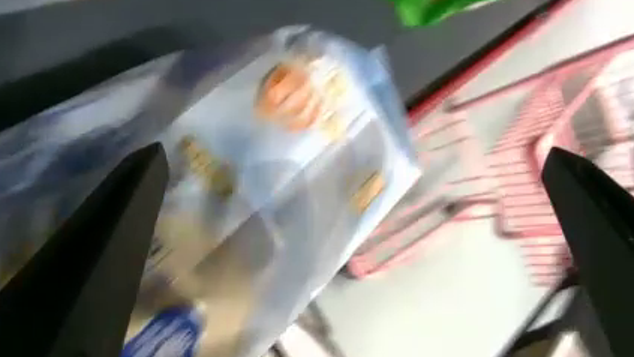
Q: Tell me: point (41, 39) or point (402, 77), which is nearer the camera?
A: point (41, 39)
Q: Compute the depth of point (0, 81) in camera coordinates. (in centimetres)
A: 18.1
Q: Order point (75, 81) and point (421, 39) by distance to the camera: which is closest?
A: point (75, 81)
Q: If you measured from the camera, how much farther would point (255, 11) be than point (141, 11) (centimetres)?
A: 3.6
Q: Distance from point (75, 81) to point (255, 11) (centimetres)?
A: 9.6
